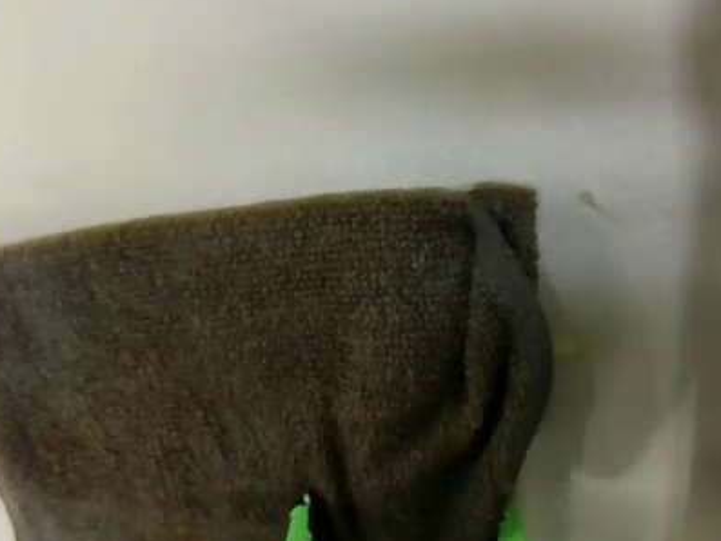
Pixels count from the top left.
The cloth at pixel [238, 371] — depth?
140 mm.
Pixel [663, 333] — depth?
132 mm.
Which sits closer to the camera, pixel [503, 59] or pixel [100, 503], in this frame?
Pixel [503, 59].
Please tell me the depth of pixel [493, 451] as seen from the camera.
132 mm.
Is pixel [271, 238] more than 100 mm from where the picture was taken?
Yep.
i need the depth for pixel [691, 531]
138 mm.
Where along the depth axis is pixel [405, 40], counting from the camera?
132 mm.
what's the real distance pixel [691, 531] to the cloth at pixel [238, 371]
114 mm.
